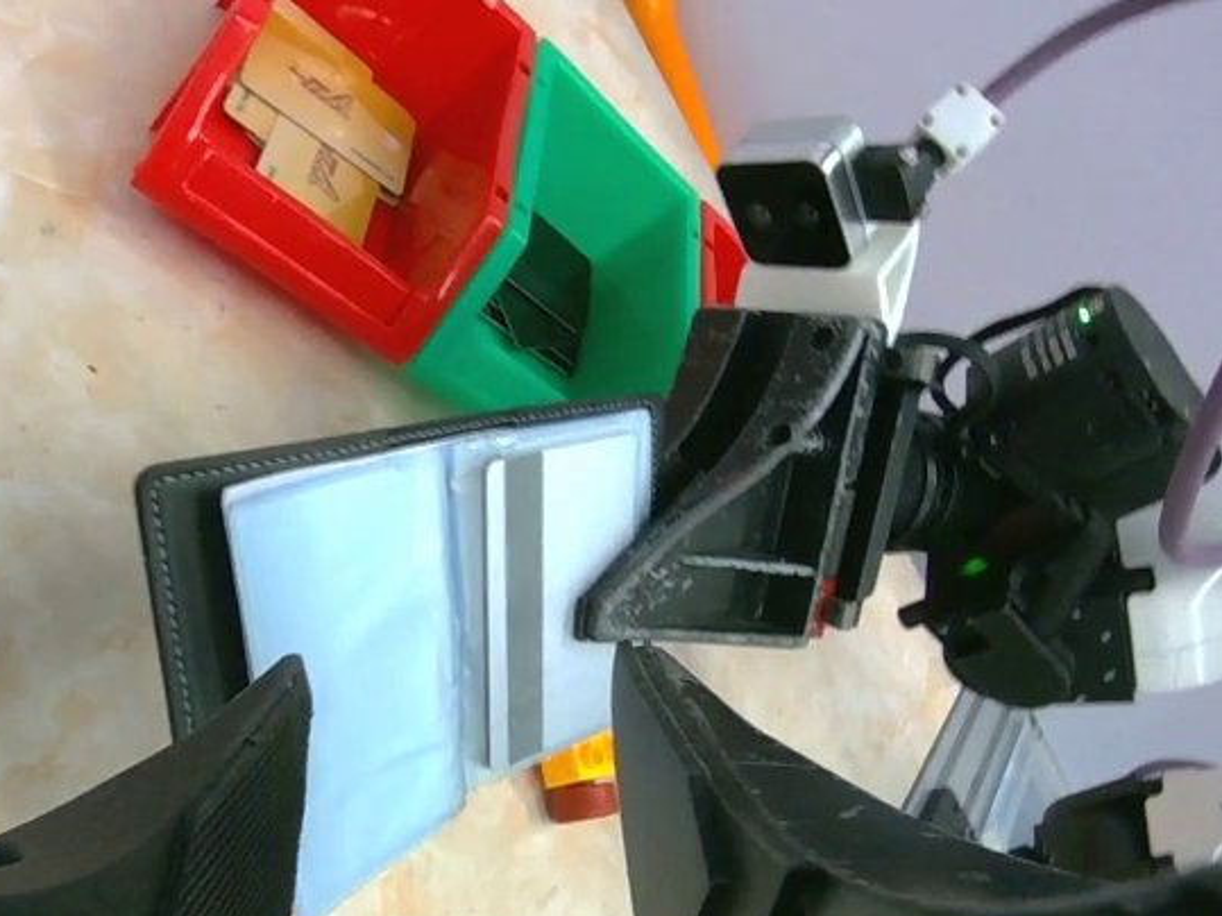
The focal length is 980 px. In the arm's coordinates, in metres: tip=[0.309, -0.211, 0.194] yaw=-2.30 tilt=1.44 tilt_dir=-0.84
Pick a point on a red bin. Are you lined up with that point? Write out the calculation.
Red bin: pixel (450, 51)
Going straight down, the gripper lands at: (59, 865)
Gap right in the image ≈ 0.081 m
Gap up in the image ≈ 0.374 m
Image right, in the arm's axes = (cos(yaw), sin(yaw)) = (cos(-2.30), sin(-2.30)) = (-0.666, -0.746)
Image up, in the arm's axes = (-sin(yaw), cos(yaw)) = (0.746, -0.666)
Move = gap right × image right + gap up × image up = 0.081 × (-0.666, -0.746) + 0.374 × (0.746, -0.666) = (0.225, -0.310) m
New position = tip + move = (0.309, -0.211) + (0.225, -0.310) = (0.534, -0.521) m
Distance to move = √(0.225² + (-0.310)²) = 0.383 m
Lined up (within 0.02 m)? 0.383 ≥ 0.02, so no
